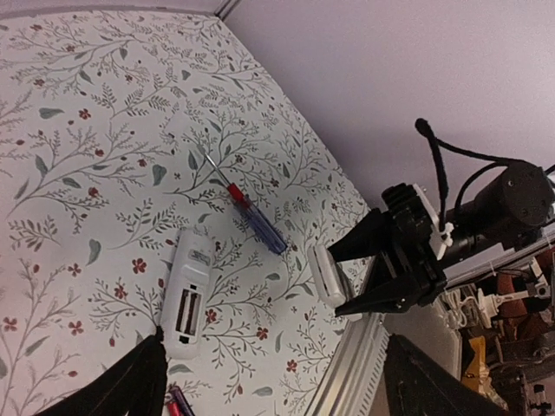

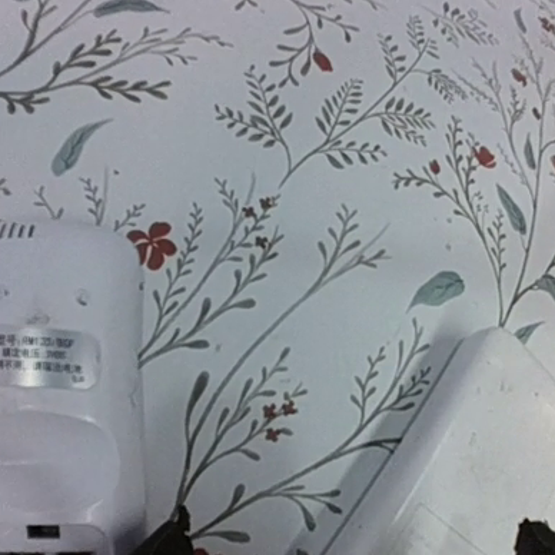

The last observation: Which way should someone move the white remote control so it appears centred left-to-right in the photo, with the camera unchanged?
Right.
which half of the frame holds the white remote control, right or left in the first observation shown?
Left.
